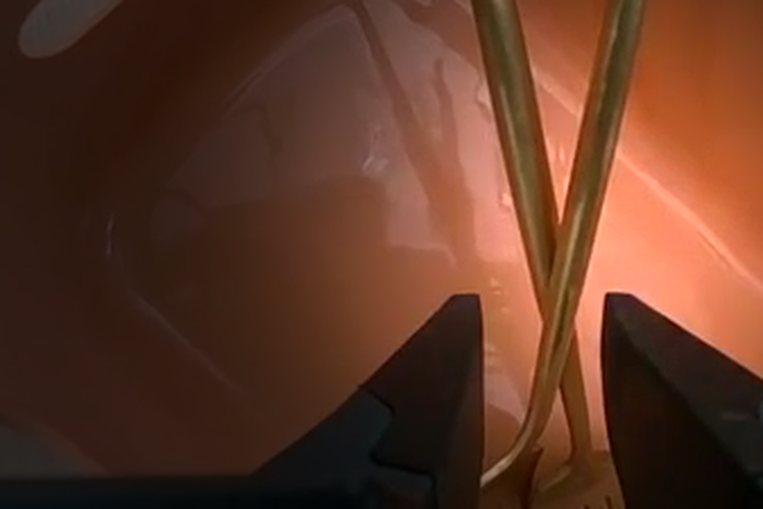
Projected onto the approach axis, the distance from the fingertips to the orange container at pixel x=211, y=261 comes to 6.1 cm.
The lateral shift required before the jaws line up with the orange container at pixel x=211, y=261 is 7.2 cm to the left.
